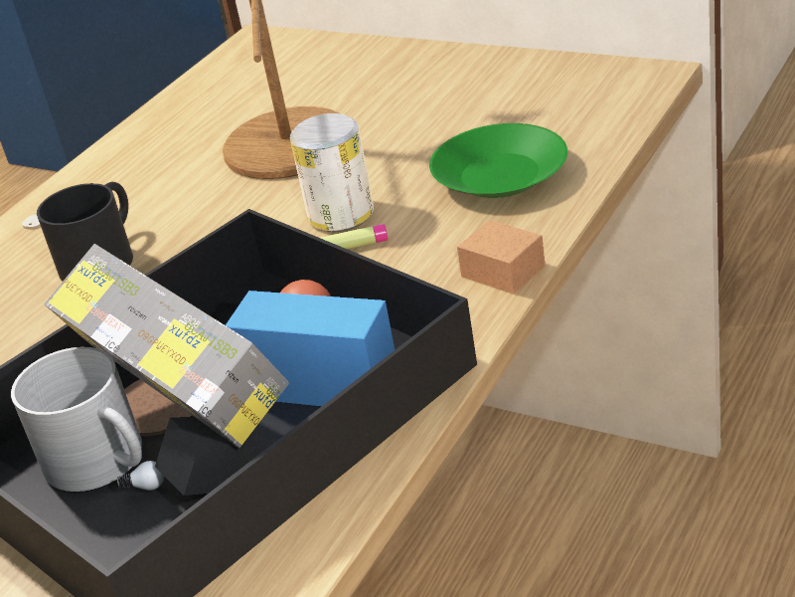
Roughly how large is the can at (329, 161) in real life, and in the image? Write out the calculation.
Actual size ≈ 12.6 cm
Edge pixels: (320, 114), (343, 230)
Size in the image = sqrt((343 - 320)^2 + (230 - 114)^2) = 118 px
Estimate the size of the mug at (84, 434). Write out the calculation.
Actual size ≈ 12.6 cm
Edge pixels: (52, 354), (105, 485)
Size in the image = sqrt((105 - 52)^2 + (485 - 354)^2) = 141 px
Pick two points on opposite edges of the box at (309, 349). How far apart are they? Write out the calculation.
Actual size ≈ 9.9 cm
Edge pixels: (305, 404), (313, 295)
Size in the image = sqrt((313 - 305)^2 + (404 - 295)^2) = 109 px
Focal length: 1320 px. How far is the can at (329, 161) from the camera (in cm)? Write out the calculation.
Distance = focal length * actual size / size in the image = 1320 * 12.6 / 118 = 140.9 cm
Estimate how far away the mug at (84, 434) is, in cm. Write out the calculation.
Distance = focal length * actual size / size in the image = 1320 * 12.6 / 141 = 118.0 cm
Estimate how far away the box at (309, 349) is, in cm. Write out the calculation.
Distance = focal length * actual size / size in the image = 1320 * 9.9 / 109 = 119.9 cm
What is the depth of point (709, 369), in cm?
190.5
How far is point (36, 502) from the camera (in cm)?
114.3
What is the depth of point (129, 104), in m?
3.213
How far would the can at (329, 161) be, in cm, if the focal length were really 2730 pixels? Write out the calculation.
Distance = focal length * actual size / size in the image = 2730 * 12.6 / 118 = 291.5 cm
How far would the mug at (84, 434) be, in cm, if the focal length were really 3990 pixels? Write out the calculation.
Distance = focal length * actual size / size in the image = 3990 * 12.6 / 141 = 356.6 cm
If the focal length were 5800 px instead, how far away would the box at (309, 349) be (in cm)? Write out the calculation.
Distance = focal length * actual size / size in the image = 5800 * 9.9 / 109 = 526.8 cm
